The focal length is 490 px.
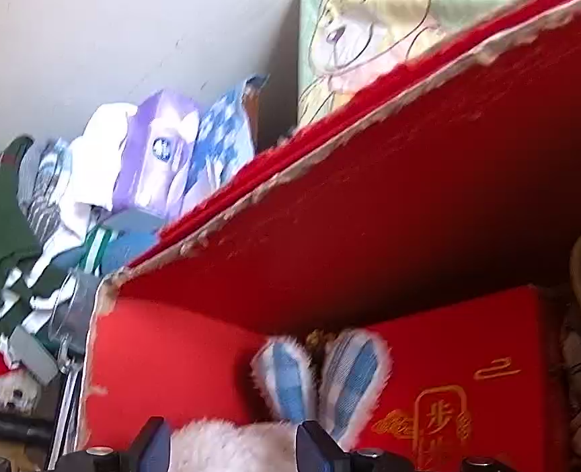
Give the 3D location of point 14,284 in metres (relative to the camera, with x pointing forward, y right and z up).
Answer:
(0.540, -0.332, -0.052)

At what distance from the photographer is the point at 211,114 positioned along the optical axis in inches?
21.53

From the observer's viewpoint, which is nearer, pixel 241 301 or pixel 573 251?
pixel 573 251

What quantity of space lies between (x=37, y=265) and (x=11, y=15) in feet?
1.037

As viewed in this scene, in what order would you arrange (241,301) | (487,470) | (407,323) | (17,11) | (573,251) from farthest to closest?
(17,11) → (241,301) → (407,323) → (573,251) → (487,470)

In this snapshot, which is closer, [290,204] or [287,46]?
[290,204]

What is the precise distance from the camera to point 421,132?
115 mm

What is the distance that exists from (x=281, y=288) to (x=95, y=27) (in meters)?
0.494

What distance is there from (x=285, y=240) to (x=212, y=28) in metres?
0.471

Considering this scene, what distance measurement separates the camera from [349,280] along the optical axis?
0.616 feet

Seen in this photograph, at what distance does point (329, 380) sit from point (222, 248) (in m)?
0.064

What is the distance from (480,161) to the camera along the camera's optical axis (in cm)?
12.1

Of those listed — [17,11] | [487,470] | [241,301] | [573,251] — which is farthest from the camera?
[17,11]

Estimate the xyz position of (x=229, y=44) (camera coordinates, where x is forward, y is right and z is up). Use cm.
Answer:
(57.6, -6.8, 23.5)

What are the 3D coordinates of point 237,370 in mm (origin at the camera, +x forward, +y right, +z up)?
(245, -27, -68)

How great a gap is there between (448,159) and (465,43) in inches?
1.32

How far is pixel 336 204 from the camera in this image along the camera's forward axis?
5.67 inches

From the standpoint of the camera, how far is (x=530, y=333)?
14.4 cm

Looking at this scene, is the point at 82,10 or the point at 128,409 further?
the point at 82,10

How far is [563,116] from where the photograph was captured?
102 mm

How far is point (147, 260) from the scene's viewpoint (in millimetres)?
188

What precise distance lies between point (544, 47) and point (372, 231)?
0.082 meters

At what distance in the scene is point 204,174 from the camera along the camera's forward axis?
1.672 feet
